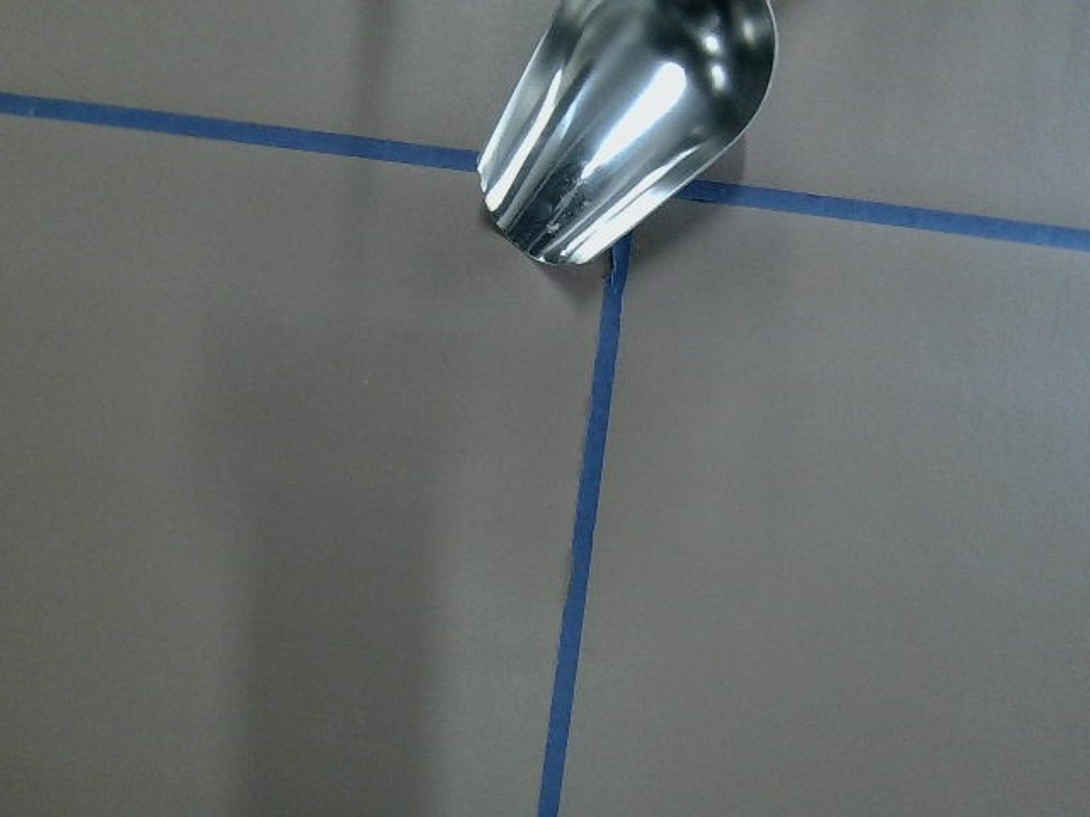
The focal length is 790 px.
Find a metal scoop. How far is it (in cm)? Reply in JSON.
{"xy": [637, 89], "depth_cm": 34.9}
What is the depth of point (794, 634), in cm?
37.6
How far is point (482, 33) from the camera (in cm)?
37.4
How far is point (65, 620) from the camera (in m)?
0.374
